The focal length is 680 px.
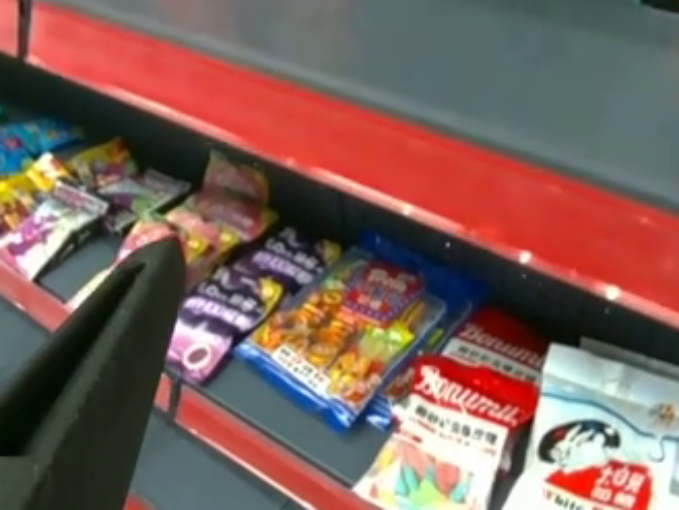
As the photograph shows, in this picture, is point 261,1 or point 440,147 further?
point 261,1

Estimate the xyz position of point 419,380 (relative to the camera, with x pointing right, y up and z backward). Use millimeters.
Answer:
(82, -126, -669)

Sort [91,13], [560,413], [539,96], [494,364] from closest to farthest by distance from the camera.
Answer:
1. [539,96]
2. [91,13]
3. [560,413]
4. [494,364]

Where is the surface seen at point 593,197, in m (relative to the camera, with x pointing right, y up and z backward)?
(0.101, 0.022, -0.263)

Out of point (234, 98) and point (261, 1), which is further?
point (261, 1)

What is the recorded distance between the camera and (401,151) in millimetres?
311

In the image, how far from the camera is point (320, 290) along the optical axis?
78.5 cm

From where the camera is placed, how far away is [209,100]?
375 mm

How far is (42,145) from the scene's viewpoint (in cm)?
111.3

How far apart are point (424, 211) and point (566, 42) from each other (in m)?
0.141

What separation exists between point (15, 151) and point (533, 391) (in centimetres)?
86.3

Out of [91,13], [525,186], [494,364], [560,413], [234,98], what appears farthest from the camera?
[494,364]

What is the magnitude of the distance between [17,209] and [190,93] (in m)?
0.696

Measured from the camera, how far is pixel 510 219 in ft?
0.936

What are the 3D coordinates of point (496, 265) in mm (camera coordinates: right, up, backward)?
(184, -13, -777)

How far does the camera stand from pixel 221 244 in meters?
0.880

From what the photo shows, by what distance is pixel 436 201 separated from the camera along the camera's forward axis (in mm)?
305

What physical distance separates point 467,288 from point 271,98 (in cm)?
48.7

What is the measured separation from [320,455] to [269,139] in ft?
1.291

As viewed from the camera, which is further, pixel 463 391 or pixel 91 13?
pixel 463 391

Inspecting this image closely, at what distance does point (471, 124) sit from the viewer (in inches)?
11.67

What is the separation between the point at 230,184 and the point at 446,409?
50.8cm

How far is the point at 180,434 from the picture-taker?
45.03 inches
